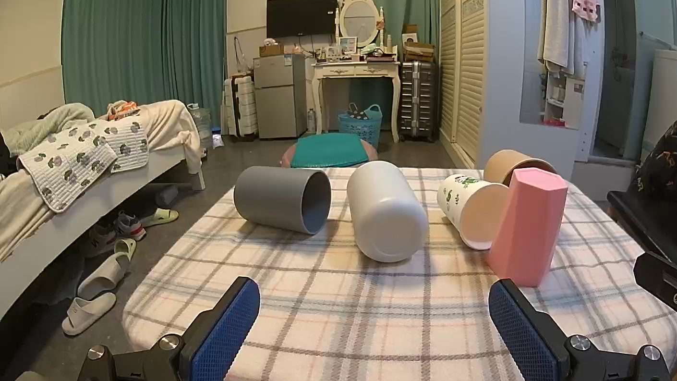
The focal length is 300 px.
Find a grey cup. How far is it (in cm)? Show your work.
Pixel: (270, 195)
Opposite edges: (277, 227), (287, 168)
Size in pixels = √((287 − 277)² + (227 − 168)²) = 60 px
True size ≈ 6.4 cm
Depth = focal length × true size / size in pixels = 300 × 6.4 / 60 = 32.0 cm
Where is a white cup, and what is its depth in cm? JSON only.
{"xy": [473, 204], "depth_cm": 27.3}
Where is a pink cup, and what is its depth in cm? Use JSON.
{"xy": [521, 251], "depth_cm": 22.9}
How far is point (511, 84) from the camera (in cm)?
124.9
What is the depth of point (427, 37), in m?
2.50
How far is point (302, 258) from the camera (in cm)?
28.6
